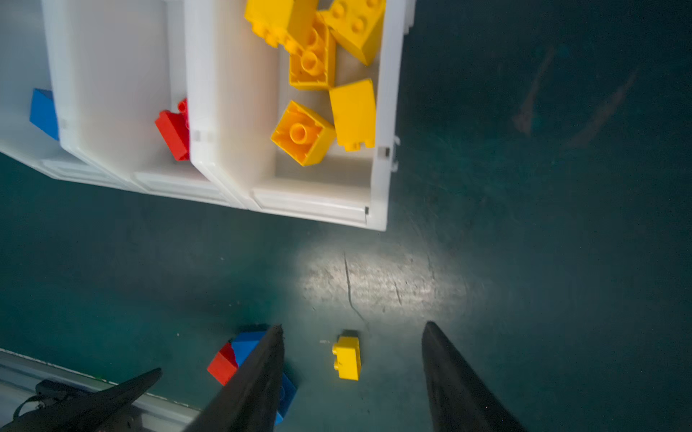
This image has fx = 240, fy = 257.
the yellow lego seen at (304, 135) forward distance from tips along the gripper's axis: 124 mm
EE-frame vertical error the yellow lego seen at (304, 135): Up 46 mm
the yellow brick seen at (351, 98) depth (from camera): 176 mm
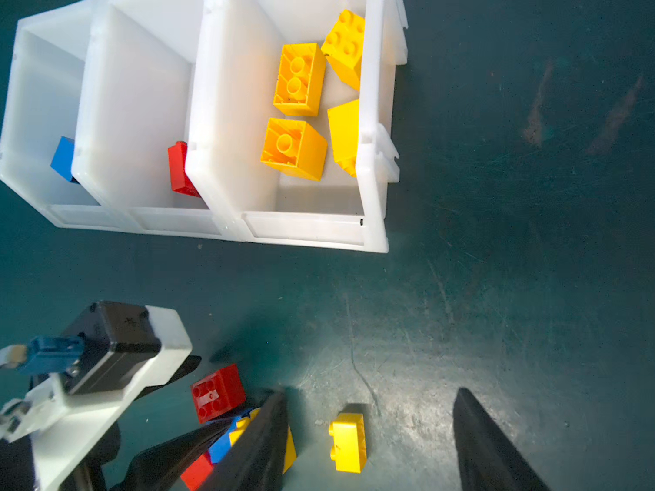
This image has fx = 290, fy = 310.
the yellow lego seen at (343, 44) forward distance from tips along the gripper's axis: 188 mm
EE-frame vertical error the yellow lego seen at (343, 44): Up 112 mm
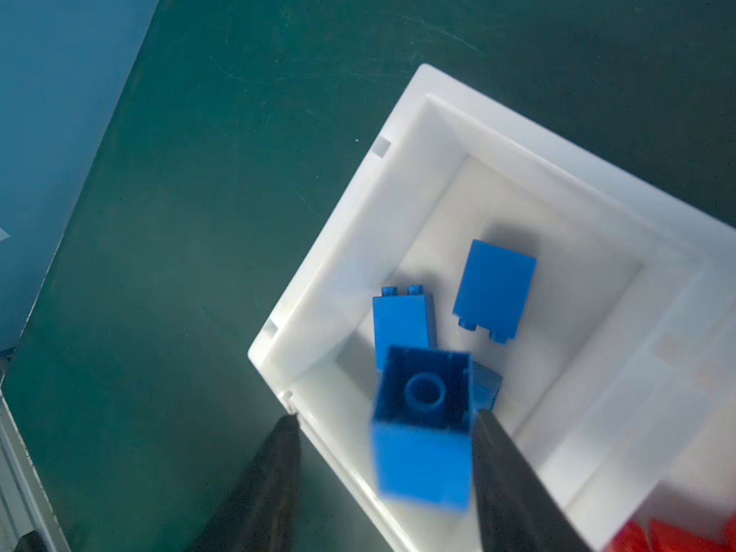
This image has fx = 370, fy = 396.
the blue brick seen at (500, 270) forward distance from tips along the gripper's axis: 93 mm
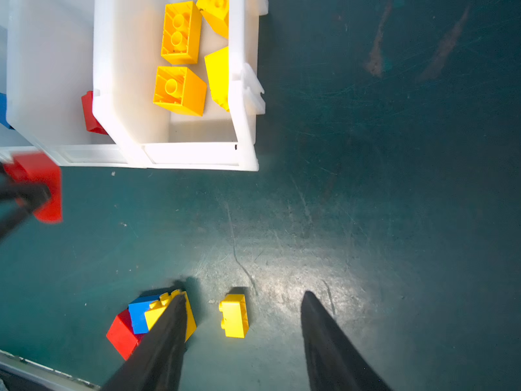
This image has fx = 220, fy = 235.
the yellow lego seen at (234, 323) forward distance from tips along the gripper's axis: 70 mm
